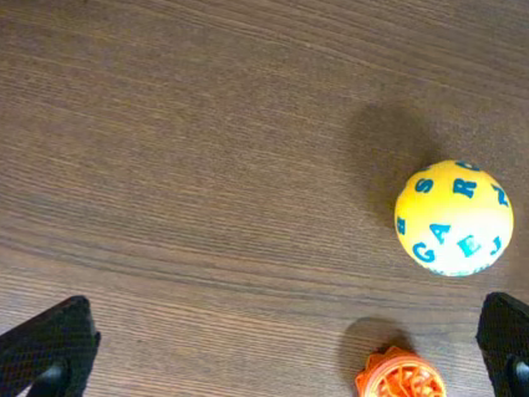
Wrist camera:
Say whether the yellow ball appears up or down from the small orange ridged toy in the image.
up

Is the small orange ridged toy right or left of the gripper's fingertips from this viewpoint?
right

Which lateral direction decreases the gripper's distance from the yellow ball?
right

